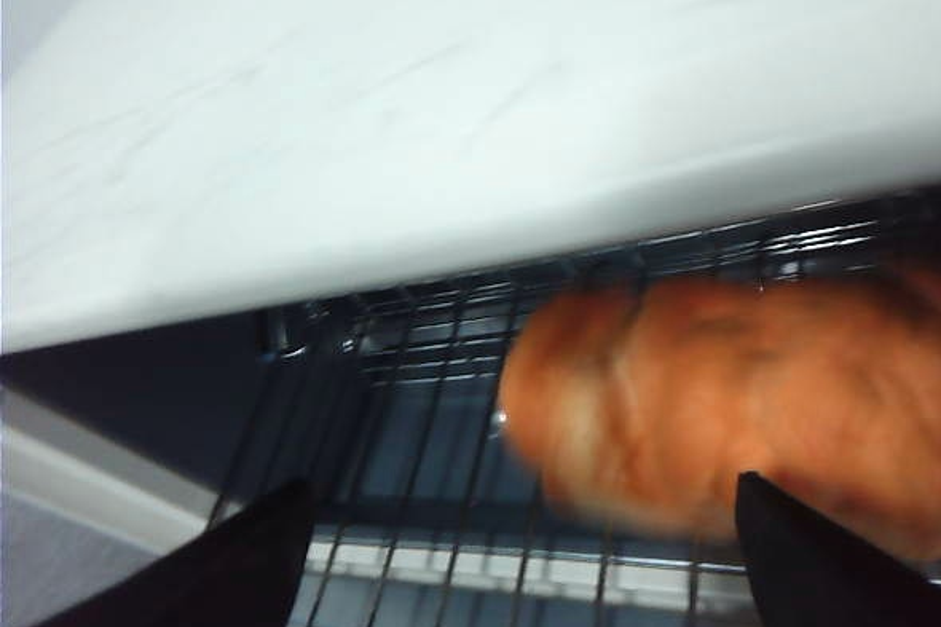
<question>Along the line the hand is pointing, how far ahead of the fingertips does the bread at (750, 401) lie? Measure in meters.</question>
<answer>0.013 m</answer>
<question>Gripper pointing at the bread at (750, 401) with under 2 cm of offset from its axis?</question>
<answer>No</answer>
